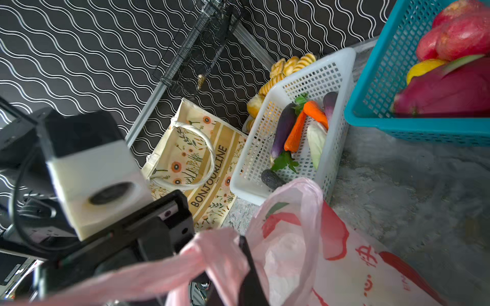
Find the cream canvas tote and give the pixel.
[196, 158]
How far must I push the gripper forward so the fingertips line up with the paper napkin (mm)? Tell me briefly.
I can't spot any paper napkin.
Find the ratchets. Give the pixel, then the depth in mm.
I can't see the ratchets here.
